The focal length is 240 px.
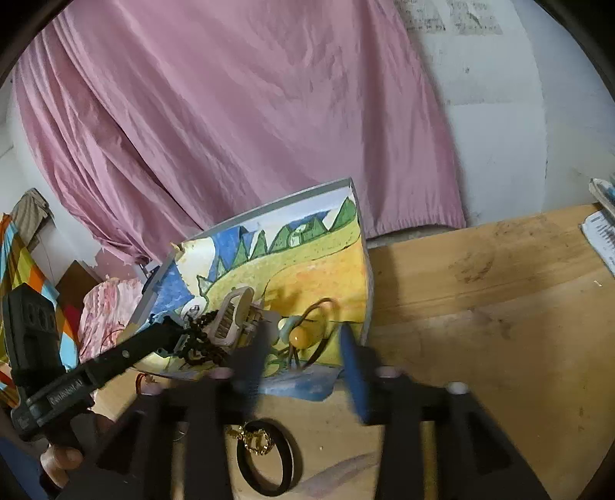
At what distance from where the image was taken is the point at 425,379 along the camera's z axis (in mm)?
125

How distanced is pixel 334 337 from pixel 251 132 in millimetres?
692

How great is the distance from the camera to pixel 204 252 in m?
0.387

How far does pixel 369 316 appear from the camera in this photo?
13.9 cm

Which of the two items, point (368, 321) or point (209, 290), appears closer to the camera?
point (368, 321)

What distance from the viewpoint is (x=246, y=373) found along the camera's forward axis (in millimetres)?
78

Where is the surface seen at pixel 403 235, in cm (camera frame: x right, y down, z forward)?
(35.6, -11.5, 79.0)

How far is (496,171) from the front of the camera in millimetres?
571

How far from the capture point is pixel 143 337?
13.9 centimetres

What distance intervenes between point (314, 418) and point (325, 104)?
26.09 inches

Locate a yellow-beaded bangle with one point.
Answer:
[300, 337]

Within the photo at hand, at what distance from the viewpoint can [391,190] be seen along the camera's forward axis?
69.4cm

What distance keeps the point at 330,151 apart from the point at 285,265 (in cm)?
50.9

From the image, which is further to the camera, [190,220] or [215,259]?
[190,220]

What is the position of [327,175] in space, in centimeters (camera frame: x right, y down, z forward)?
(7.5, -29.1, 69.9)

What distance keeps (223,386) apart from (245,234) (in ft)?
0.981

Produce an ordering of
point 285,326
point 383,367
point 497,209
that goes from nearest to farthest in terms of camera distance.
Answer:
point 383,367 → point 285,326 → point 497,209

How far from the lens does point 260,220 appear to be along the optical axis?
1.133ft
